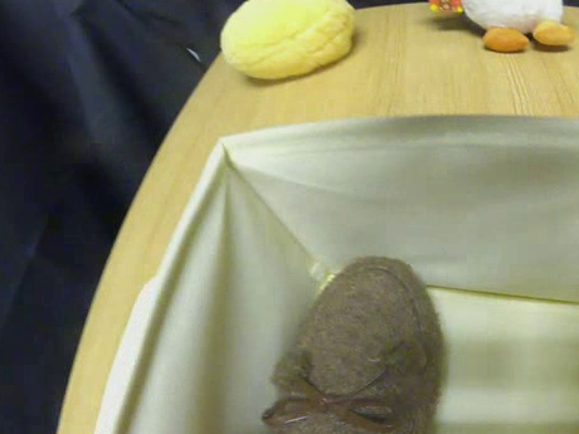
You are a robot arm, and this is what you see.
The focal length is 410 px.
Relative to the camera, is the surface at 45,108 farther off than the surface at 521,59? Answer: Yes
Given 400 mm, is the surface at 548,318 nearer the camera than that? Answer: Yes
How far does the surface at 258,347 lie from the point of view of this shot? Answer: 195 mm
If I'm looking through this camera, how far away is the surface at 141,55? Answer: 844 mm
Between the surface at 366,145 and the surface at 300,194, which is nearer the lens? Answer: The surface at 366,145
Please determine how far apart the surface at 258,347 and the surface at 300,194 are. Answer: 90 mm
